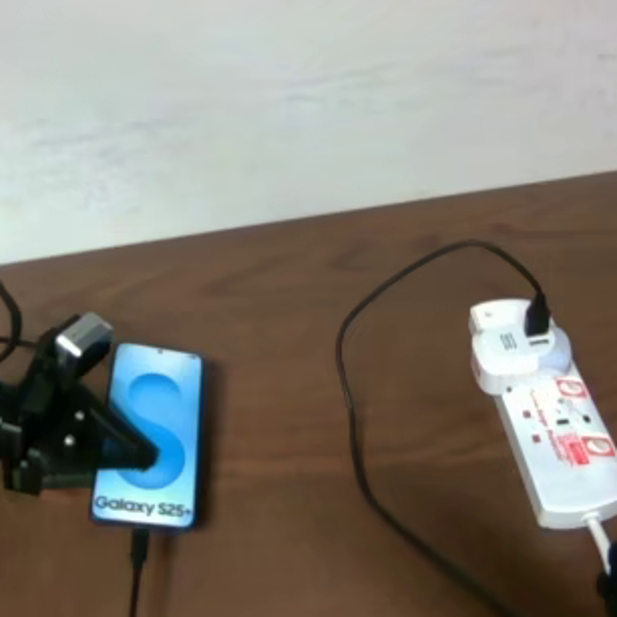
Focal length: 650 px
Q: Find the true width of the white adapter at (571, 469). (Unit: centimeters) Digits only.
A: 6.8
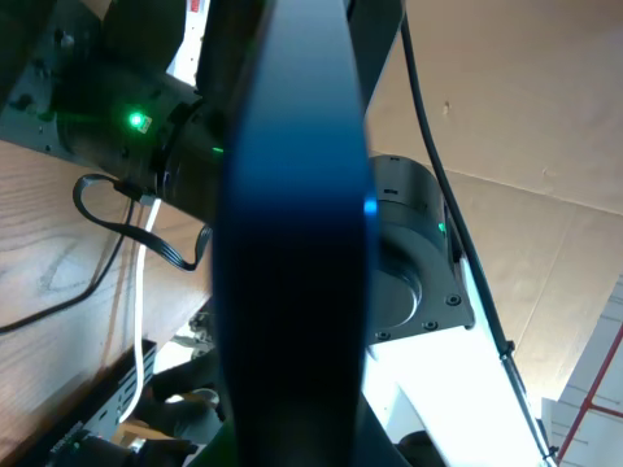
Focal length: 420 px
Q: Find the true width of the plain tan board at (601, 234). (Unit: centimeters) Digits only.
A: 11.9
